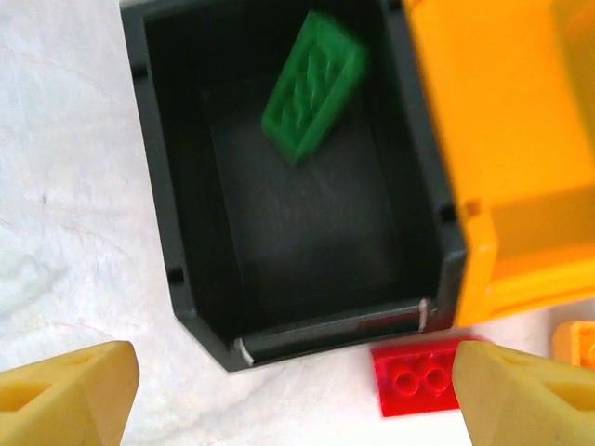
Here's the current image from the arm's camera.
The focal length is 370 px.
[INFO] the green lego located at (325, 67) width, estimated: 4 cm.
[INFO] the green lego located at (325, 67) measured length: 7 cm.
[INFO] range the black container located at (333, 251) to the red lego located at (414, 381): 8 cm.
